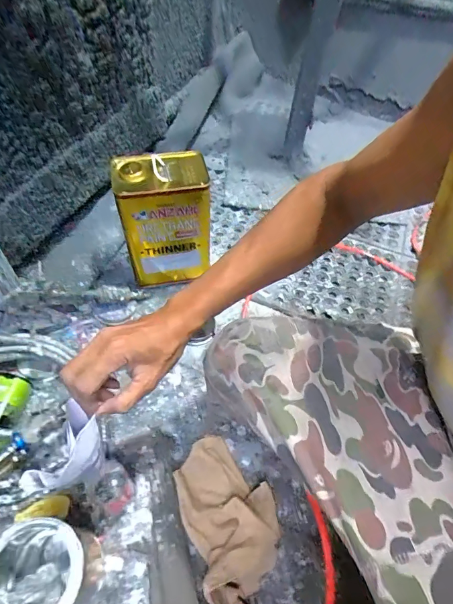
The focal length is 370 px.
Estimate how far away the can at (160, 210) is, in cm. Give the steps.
Endpoints: (160, 153), (160, 285)
Physical size ≈ 26.5 cm
Size in pixels = 285 − 153 = 132 px
Distance from the camera = focal length × physical size / size in pixels = 370 × 26.5 / 132 = 74.3 cm
